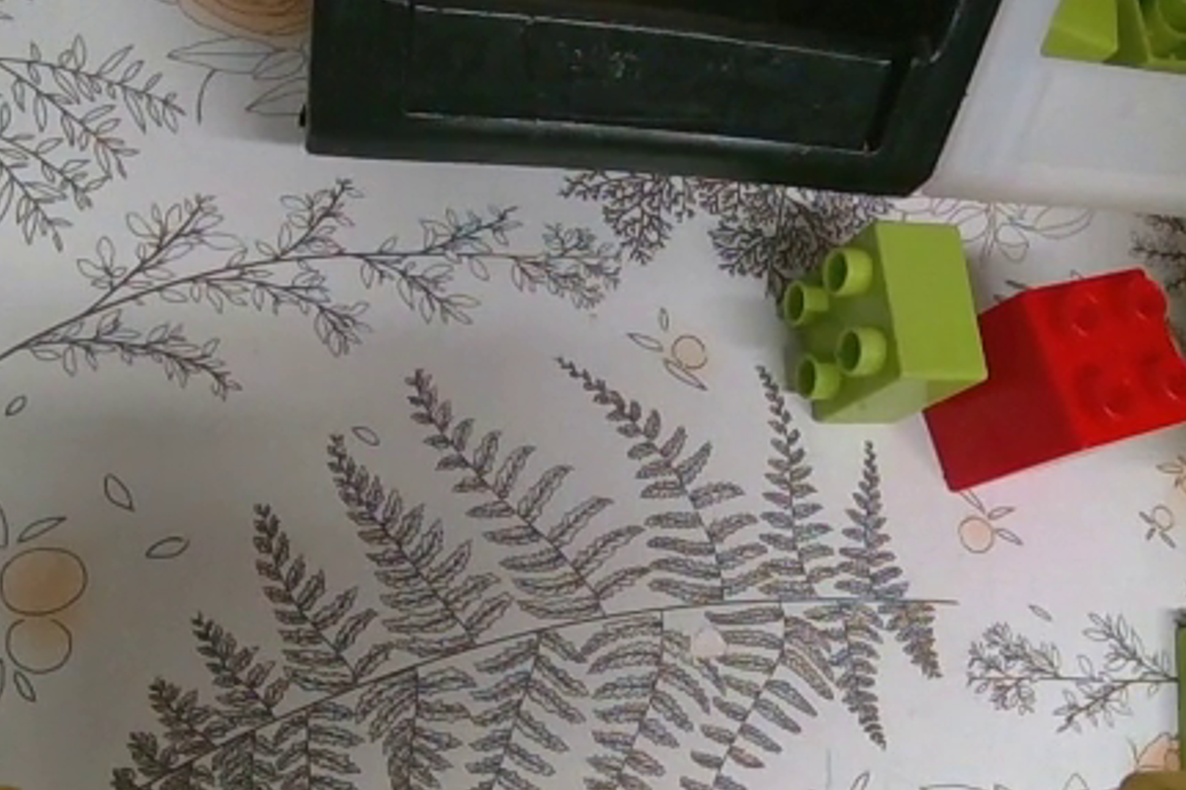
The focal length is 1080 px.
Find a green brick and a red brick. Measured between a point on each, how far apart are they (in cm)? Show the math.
Green brick: pixel (887, 315), depth ≈ 19.8 cm
Red brick: pixel (1066, 375), depth ≈ 19.6 cm
Gap in the image plane ≈ 3.4 cm
Depth gap = 19.8 − 19.6 = 0.2 cm
Distance = √(gap in the image plane² + depth gap²) = √(3.4² + 0.2²) = 3.4 cm
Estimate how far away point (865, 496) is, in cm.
22.1
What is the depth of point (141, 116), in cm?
19.7
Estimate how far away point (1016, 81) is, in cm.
20.0
